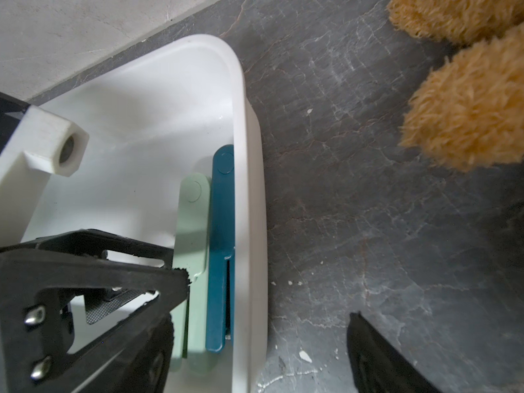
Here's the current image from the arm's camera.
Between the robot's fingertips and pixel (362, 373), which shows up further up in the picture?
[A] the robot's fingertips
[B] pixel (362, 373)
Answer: A
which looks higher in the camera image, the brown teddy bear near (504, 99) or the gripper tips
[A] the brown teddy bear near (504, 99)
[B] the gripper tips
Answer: A
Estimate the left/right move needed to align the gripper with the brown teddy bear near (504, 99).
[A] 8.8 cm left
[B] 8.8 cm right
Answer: B
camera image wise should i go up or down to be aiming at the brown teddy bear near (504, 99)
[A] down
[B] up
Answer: B
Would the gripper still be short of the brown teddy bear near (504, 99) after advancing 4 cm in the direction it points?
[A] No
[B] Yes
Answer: A
